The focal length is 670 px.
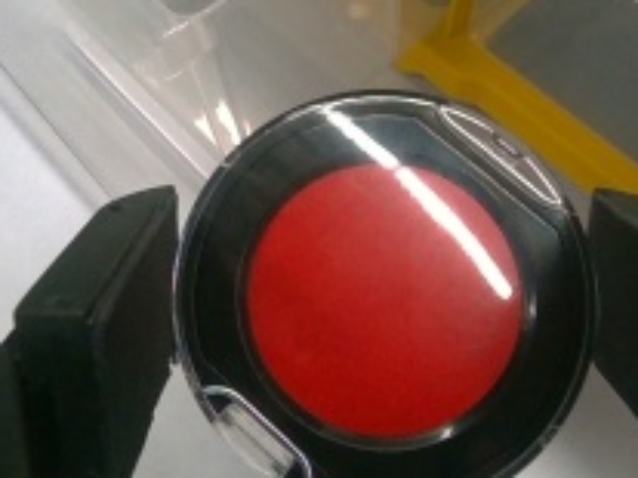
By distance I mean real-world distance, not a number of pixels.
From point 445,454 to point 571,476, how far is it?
14.2 cm

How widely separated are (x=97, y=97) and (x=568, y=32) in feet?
0.58

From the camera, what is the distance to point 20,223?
24.2 cm

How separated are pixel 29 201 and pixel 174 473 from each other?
112 millimetres

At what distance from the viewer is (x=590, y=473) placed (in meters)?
0.20

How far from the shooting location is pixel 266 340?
0.08 m

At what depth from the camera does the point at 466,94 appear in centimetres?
24.0

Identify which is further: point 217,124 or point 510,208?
point 217,124

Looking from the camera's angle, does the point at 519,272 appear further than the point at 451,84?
No

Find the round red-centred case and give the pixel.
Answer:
(383,300)

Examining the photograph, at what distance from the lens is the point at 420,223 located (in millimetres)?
84

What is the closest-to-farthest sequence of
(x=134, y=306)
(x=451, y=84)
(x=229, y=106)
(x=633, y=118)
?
(x=134, y=306) < (x=229, y=106) < (x=633, y=118) < (x=451, y=84)

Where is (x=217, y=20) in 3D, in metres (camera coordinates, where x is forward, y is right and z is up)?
(0.150, -0.023, 0.050)

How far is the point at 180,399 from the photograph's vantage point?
21.5 cm

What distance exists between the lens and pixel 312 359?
82 millimetres

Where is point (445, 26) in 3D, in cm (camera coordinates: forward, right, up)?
(23.5, 4.5, 7.6)

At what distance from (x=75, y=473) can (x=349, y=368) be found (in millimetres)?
32

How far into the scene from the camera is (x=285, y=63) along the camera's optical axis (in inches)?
7.31
